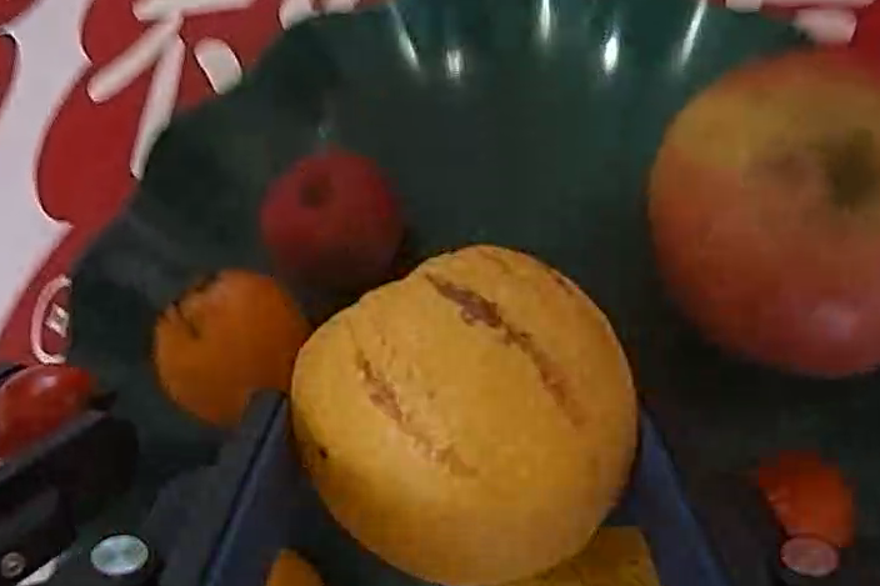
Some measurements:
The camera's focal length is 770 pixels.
[request] quick one: does the small red apple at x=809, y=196 move right or left to get to the large yellow fruit at x=461, y=410?
[A] left
[B] right
[reply] [A]
[request] Quick check: is the large yellow fruit at x=461, y=410 narrow enough for fingers that open to 20mm?
[A] No
[B] Yes
[reply] [A]
[request] Which way, up or down in the image, would the small red apple have to slide to end up at the tomato at x=45, y=394?
[A] down
[B] up
[reply] [A]
[request] With the large yellow fruit at x=461, y=410 as the reference, is the tomato at x=45, y=394 to its left or right in the image?
[A] left
[B] right
[reply] [A]
[request] What vertical direction in the picture is the small red apple from the large yellow fruit at x=461, y=410, up or down?
[A] down
[B] up
[reply] [B]
